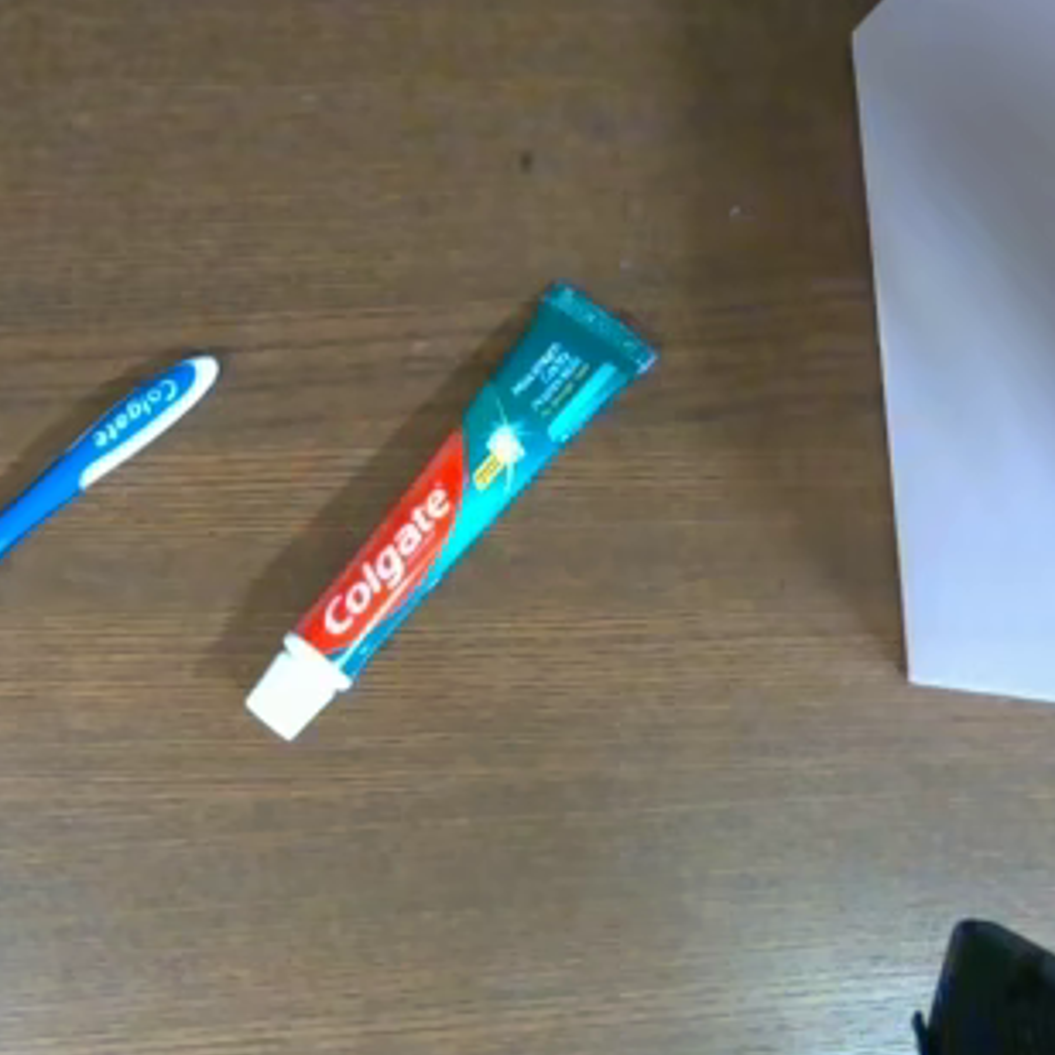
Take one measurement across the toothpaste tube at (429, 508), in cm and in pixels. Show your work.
Physical span ~ 14.5 cm
Edges: (247, 702), (612, 316)
Apparent span = sqrt((612 - 247)**2 + (702 - 316)**2) = 531 px
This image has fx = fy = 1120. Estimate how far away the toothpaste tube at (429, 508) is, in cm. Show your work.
Distance from the camera = focal length * physical span / apparent span = 1120 * 14.5 / 531 = 30.6 cm
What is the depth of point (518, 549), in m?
0.311
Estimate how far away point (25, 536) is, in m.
0.301
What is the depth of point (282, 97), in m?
0.308
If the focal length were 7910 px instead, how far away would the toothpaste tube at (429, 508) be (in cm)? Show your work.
Distance from the camera = focal length * physical span / apparent span = 7910 * 14.5 / 531 = 216.0 cm
